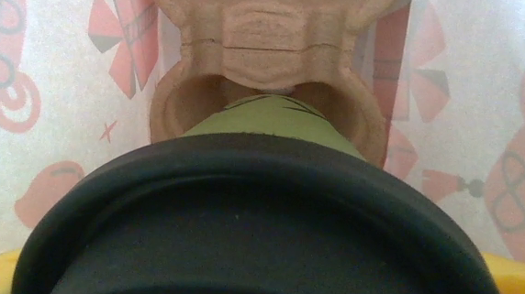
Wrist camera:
I want to know the distance between the gripper fingertips and the black-lidded green takeout coffee near (254, 220). Use inches.
1.7
